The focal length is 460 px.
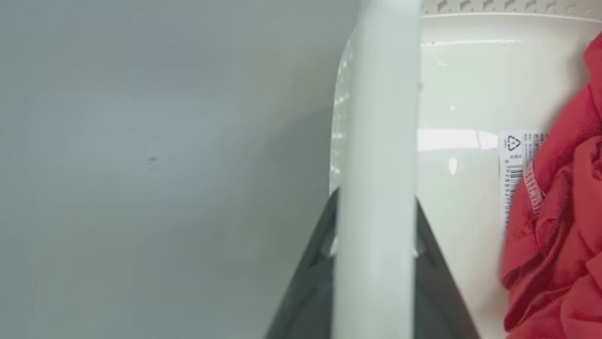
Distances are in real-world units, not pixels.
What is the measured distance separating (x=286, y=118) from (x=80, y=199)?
158 mm

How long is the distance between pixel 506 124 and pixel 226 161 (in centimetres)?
21.0

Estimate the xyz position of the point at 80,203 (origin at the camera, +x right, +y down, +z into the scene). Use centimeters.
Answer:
(-15.3, 2.4, 34.1)

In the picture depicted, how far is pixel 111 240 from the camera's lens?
13.06 inches

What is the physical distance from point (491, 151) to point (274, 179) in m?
0.177

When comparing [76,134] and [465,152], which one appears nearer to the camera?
[465,152]

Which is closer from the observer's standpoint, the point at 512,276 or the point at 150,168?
the point at 512,276

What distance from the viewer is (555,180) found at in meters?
0.204

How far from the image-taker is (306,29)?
37.5 cm

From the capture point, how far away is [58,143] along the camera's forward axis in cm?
35.0

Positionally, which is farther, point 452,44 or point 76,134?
point 76,134

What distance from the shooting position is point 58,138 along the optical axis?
1.151 ft

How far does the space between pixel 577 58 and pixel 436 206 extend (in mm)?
104

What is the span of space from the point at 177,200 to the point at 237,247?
56mm

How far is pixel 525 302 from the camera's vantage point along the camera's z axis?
0.661 ft

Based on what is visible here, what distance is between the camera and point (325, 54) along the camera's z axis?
372mm

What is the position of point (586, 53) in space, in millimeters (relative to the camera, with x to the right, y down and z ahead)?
(138, -57, 202)

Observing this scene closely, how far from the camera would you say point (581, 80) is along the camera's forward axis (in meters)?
0.209

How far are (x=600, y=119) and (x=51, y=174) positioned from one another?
353mm

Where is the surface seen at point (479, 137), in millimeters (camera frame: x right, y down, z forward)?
(89, -16, 215)

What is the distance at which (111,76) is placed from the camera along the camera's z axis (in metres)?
0.359
